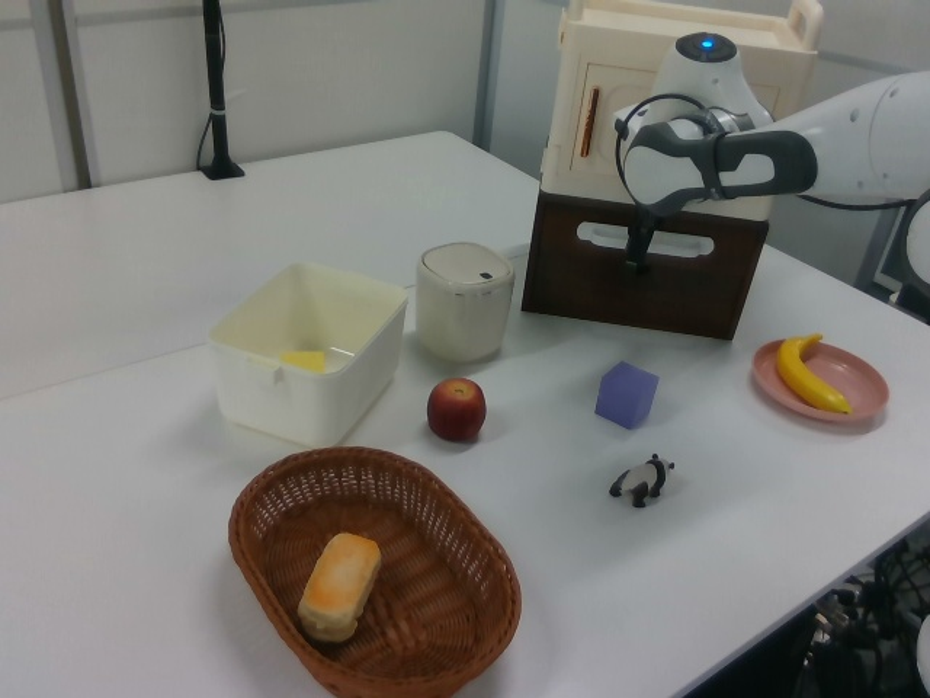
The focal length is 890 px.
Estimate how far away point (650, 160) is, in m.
0.959
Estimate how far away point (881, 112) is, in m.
0.757
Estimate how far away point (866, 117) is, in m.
0.768
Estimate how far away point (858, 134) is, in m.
0.775
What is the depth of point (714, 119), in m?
0.975
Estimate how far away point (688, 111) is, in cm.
102.4
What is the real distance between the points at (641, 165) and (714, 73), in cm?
13.3
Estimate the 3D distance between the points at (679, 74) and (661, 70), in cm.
3.3
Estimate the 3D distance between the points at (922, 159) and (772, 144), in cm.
13.7
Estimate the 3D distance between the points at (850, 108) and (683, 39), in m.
0.279
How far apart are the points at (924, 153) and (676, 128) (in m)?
0.293
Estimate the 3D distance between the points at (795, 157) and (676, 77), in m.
0.241
